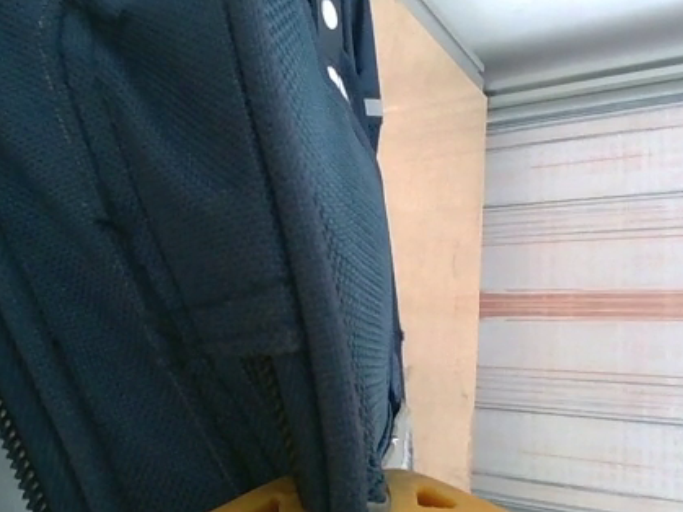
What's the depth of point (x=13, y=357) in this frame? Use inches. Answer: about 3.6 inches
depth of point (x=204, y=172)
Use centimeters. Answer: about 7.7 centimeters
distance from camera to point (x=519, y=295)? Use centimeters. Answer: about 73.1 centimeters
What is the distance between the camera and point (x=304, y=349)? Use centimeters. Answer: about 7.3 centimeters
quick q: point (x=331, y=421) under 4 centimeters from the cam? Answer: no
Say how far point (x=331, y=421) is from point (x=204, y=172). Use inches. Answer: about 1.3 inches
